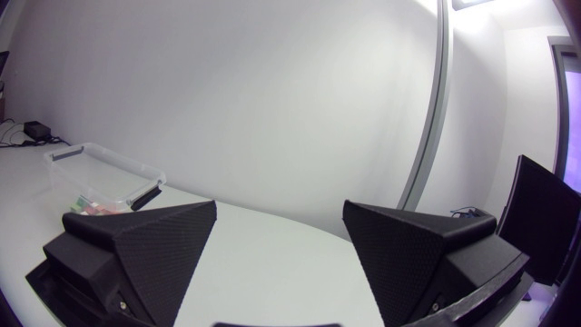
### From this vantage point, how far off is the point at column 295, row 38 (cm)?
Somewhere near 67.9cm.

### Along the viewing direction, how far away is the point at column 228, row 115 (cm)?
I'd estimate 70.8cm.

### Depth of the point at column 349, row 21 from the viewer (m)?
Depth: 0.684m.

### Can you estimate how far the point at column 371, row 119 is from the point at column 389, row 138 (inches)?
Close to 5.0in.

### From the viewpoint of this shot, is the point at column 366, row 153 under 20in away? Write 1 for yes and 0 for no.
0

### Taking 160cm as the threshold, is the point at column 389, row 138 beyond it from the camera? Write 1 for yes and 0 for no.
0

